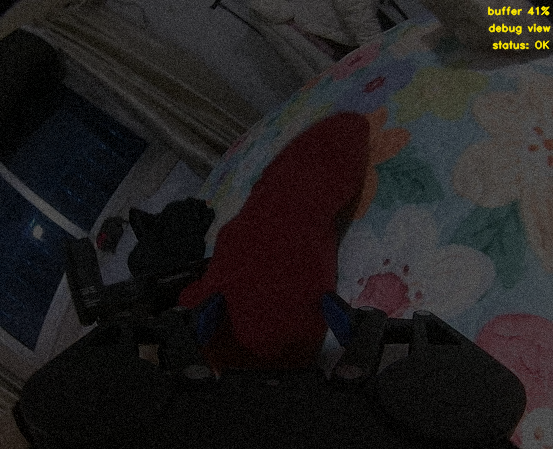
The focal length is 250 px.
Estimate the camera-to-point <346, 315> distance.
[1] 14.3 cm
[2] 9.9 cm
2

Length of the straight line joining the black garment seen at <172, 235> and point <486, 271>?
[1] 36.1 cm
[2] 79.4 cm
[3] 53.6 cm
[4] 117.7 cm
3

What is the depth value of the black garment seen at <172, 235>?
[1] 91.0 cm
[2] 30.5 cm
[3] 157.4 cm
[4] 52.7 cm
4

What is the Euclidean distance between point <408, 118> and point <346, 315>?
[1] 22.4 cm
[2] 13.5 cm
1

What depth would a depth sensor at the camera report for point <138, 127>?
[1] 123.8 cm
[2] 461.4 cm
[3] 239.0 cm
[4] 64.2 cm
1

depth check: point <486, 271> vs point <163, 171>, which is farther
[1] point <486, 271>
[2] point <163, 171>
2

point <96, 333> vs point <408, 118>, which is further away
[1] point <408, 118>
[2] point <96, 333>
1

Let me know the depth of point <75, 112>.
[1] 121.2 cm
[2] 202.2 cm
1

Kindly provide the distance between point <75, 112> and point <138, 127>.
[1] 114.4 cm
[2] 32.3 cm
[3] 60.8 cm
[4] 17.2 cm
3

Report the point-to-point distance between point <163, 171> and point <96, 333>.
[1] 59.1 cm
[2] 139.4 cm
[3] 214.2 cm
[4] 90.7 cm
2

